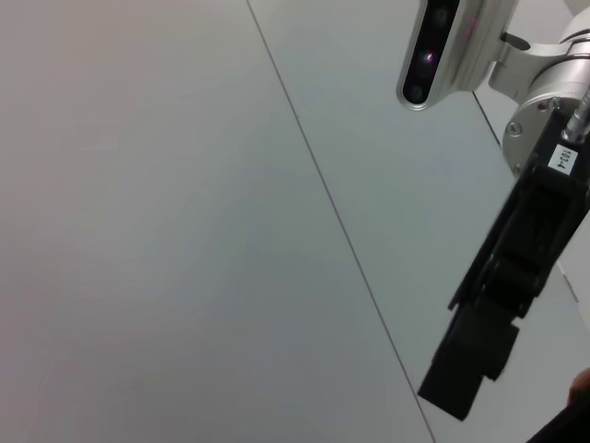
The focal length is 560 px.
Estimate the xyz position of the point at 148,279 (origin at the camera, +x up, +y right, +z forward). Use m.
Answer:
(-0.042, -0.107, 0.432)

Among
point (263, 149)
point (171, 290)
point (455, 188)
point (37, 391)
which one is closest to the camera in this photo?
point (37, 391)

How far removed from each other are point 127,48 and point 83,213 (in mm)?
157

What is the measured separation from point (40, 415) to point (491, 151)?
602 millimetres

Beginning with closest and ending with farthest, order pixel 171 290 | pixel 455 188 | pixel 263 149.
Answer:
pixel 171 290 < pixel 263 149 < pixel 455 188

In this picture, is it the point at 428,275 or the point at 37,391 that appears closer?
the point at 37,391

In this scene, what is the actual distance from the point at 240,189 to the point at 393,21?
0.338 m

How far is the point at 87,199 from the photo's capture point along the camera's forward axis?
427 millimetres

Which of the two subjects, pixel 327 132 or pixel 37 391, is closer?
pixel 37 391

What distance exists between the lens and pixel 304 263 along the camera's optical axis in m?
0.514

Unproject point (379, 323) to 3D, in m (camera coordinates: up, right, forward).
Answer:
(-0.096, 0.087, 0.541)

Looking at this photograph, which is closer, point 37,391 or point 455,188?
point 37,391

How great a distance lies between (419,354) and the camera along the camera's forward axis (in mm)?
555

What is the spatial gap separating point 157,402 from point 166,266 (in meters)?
0.102

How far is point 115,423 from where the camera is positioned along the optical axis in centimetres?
38.7

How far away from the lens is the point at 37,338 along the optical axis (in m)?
0.380

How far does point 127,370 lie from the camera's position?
0.403 meters

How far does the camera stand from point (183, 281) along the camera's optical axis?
446 millimetres

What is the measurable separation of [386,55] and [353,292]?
0.989ft

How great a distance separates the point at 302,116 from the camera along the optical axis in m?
0.570

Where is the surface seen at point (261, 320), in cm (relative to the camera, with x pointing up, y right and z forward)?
(-8.1, -2.3, 47.2)

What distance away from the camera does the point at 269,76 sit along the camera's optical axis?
0.562 metres

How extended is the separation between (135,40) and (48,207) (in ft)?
0.571
